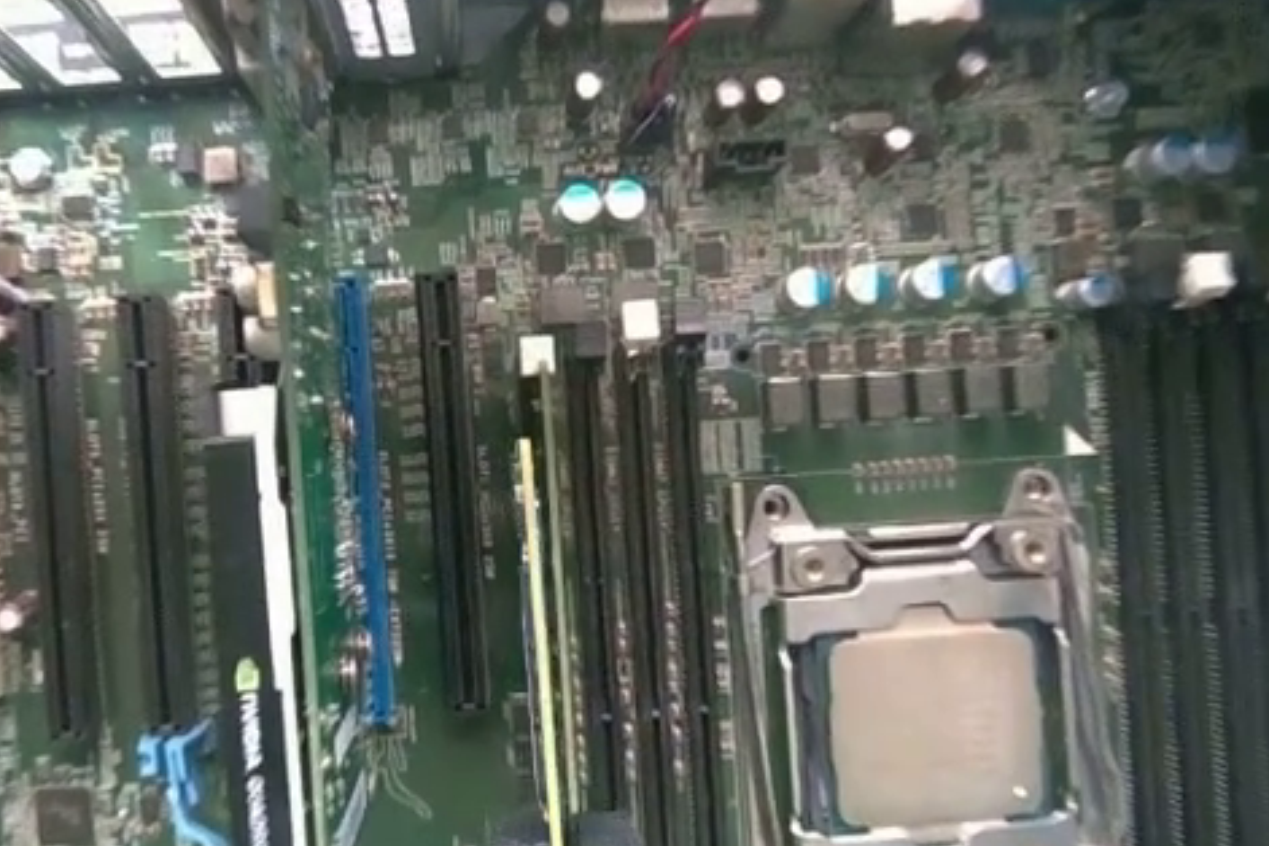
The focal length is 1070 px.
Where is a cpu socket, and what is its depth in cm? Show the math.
Position in the image: (930, 718)
Opposite edges: (754, 721), (1102, 703)
Size in the image = √((1102 − 754)² + (721 − 703)²) = 348 px
Real size ≈ 7.4 cm
Distance = focal length × real size ÷ size in the image = 1070 × 7.4 ÷ 348 = 22.8 cm
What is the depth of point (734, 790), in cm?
22.4
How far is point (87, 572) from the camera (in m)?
0.222
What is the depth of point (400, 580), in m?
0.225
